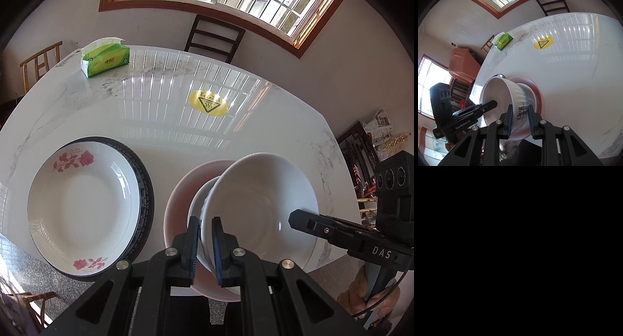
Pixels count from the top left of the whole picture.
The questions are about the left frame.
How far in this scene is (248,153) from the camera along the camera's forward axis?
1.029 ft

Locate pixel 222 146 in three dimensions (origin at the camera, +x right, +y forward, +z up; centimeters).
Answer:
(3.5, 29.8, 6.1)

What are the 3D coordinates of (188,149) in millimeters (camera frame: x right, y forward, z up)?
(-27, 271, 51)

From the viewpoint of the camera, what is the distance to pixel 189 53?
0.474 metres

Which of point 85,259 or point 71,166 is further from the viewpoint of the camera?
point 71,166

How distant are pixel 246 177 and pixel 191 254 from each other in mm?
87

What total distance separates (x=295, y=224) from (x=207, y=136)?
0.224 meters

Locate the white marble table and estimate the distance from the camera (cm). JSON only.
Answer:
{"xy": [160, 122], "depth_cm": 28.0}

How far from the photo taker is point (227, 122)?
0.336 m

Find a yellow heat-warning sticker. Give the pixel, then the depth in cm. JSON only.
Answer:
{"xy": [207, 102], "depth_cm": 34.8}

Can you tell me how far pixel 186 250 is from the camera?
0.082 meters

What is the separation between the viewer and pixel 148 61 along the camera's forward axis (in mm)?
373

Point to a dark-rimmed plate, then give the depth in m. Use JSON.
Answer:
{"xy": [147, 191], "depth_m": 0.184}

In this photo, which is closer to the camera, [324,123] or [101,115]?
[101,115]

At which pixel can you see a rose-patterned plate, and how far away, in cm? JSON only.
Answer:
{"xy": [83, 204], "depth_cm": 16.7}

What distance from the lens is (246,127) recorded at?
1.151 ft

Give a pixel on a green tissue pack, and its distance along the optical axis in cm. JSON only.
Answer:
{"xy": [106, 58], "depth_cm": 26.8}

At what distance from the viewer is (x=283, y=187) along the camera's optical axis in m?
0.143

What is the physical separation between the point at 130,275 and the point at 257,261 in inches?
2.48

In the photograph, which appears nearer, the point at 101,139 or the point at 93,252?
the point at 93,252

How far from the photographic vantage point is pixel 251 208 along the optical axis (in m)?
0.151

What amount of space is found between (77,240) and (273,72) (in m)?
1.478

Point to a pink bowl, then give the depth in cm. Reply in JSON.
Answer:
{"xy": [178, 196], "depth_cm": 14.6}
